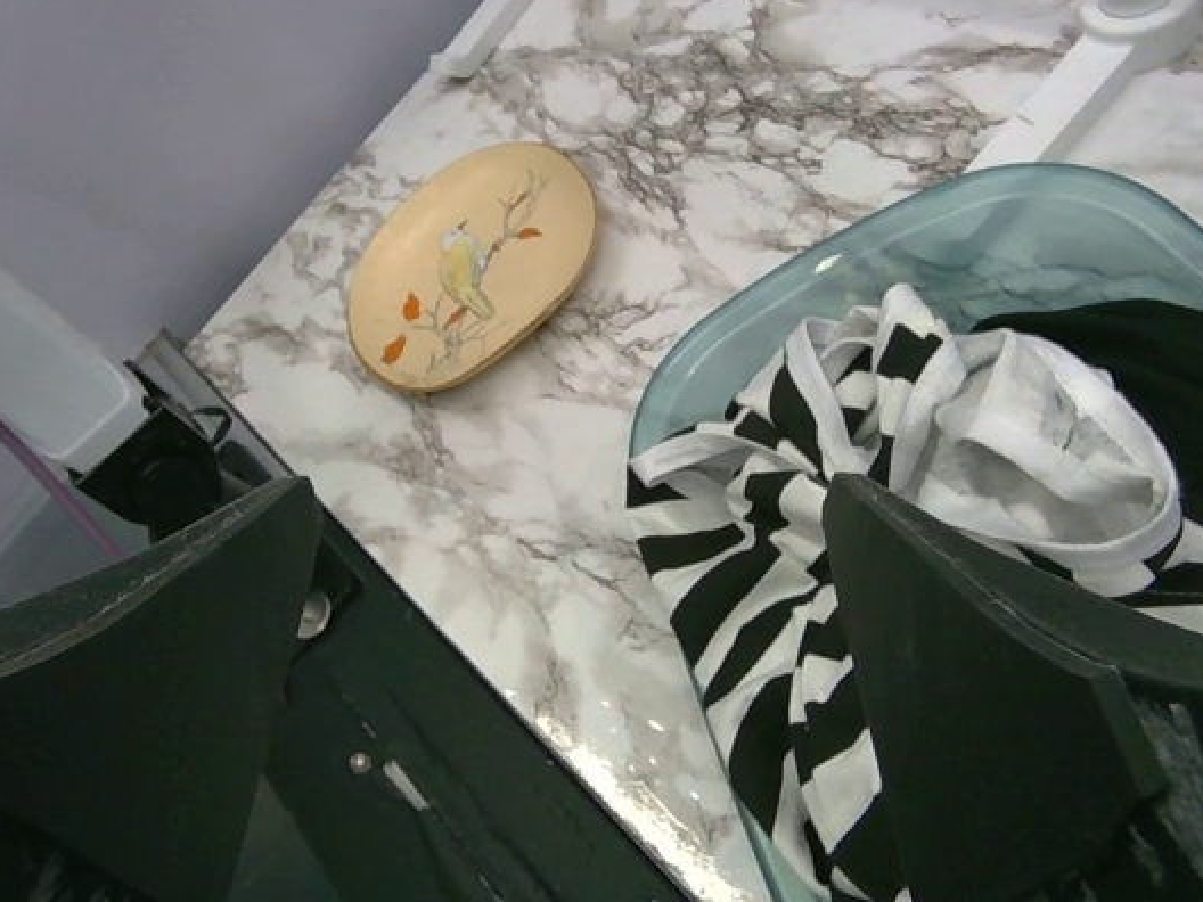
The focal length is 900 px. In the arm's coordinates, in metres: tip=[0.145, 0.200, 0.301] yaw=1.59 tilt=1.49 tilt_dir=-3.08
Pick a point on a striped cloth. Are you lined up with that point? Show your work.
Striped cloth: at (775, 575)
Spot straight below the gripper: (819, 713)
Error right in the picture ≈ -0.019 m
Error up in the picture ≈ 0.061 m
Picture right, in the arm's axes = (cos(yaw), sin(yaw)) = (cos(1.59), sin(1.59)) = (-0.019, 1.000)
Picture up, in the arm's axes = (-sin(yaw), cos(yaw)) = (-1.000, -0.019)
Move = error right × picture right + error up × picture up = -0.019 × (-0.019, 1.000) + 0.061 × (-1.000, -0.019) = (-0.061, -0.020) m
Goal = tip + move = (0.145, 0.200) + (-0.061, -0.020) = (0.084, 0.180) m
Length of the move = √((-0.061)² + (-0.020)²) = 0.064 m
Lined up (within 0.02 m)? 0.064 ≥ 0.02, so no
